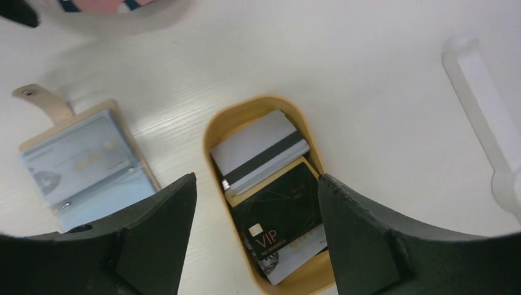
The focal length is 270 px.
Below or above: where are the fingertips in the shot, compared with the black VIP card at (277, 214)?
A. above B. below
A.

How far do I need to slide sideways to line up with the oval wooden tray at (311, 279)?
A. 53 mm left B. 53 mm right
B.

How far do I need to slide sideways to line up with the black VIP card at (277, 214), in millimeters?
19 mm right

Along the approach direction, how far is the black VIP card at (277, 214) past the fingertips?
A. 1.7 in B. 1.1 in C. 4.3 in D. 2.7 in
B.

